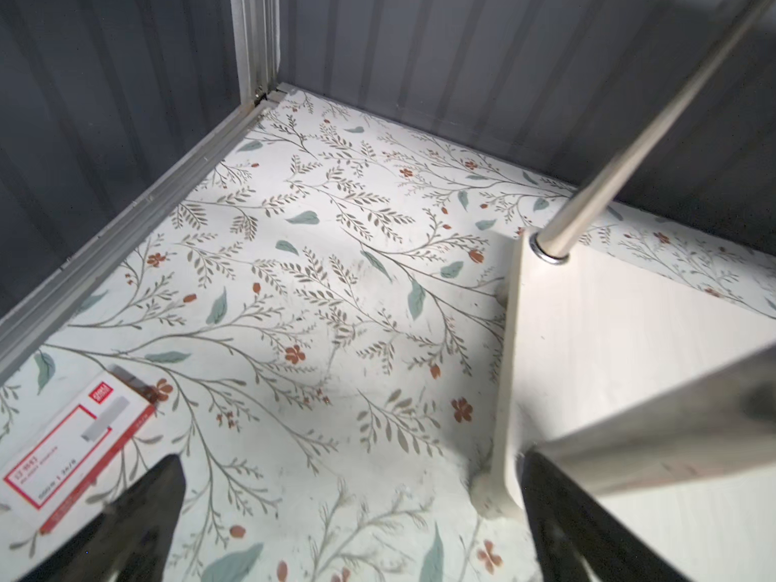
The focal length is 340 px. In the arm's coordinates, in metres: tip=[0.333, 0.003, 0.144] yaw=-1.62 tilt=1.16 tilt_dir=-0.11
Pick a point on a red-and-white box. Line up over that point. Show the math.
Red-and-white box: pixel (40, 484)
Going straight down, the gripper lands at: (316, 529)
Gap right in the picture ~ -0.146 m
Gap up in the picture ~ 0.017 m
Picture right, in the arm's axes = (cos(yaw), sin(yaw)) = (cos(-1.62), sin(-1.62)) = (-0.049, -0.999)
Picture up, in the arm's axes = (-sin(yaw), cos(yaw)) = (0.999, -0.049)
Move = gap right * picture right + gap up * picture up = -0.146 * (-0.049, -0.999) + 0.017 * (0.999, -0.049) = (0.024, 0.145) m
Goal = tip + move = (0.333, 0.003) + (0.024, 0.145) = (0.357, 0.148) m
Distance to move = sqrt(0.024**2 + 0.145**2) = 0.147 m
Already lined up (within 0.02 m)? 0.147 >= 0.02, so no
